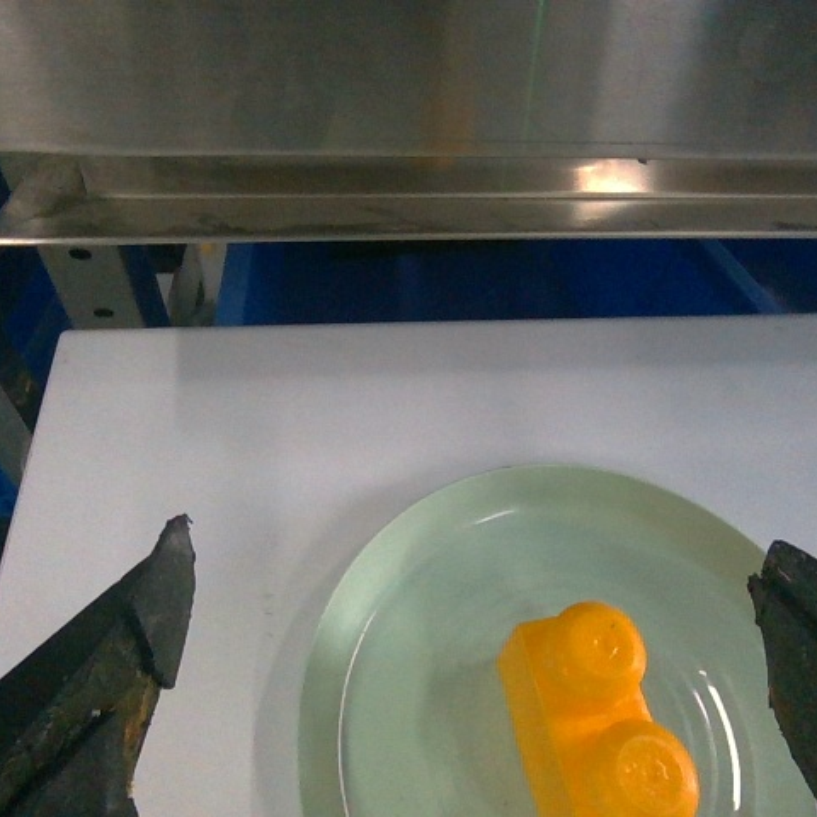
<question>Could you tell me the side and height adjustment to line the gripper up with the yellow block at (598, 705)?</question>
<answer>right: 0.041 metres, down: 0.082 metres</answer>
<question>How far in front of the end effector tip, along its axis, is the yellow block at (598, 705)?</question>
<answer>0.039 metres</answer>
